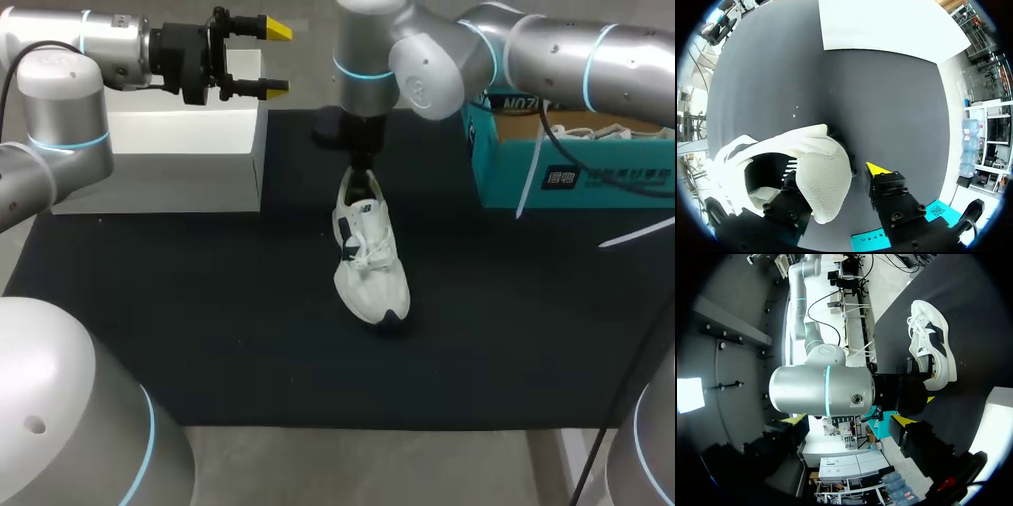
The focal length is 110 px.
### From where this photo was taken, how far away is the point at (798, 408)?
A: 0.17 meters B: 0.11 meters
A

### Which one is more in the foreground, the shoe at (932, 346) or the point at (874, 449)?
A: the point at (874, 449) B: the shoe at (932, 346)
B

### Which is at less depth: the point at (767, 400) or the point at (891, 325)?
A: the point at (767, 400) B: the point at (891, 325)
B

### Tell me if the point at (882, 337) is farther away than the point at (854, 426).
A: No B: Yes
A

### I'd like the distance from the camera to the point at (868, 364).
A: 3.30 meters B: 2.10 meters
A

